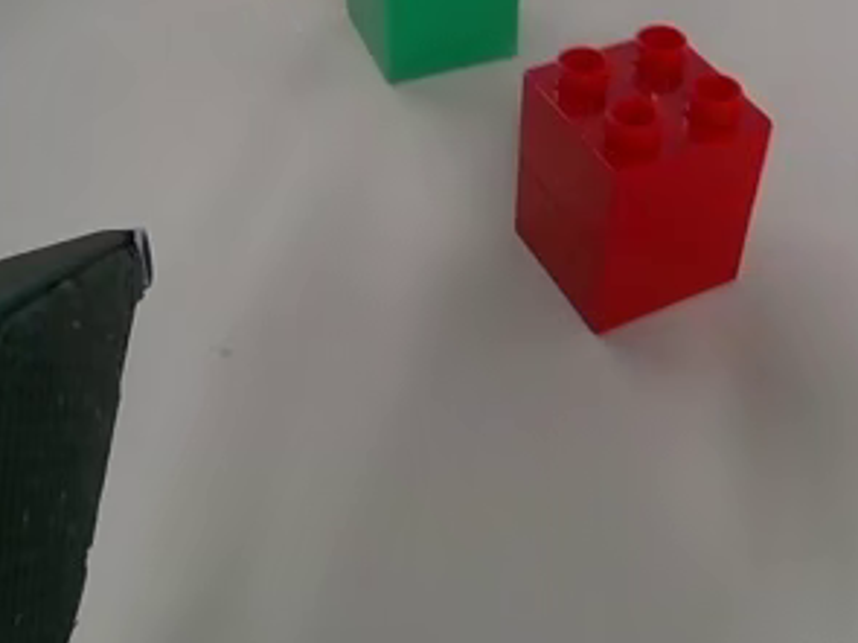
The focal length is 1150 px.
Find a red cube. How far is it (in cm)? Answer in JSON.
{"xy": [641, 173], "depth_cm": 18.1}
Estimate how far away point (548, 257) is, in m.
0.212
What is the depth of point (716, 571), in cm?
16.7
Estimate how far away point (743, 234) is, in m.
0.205
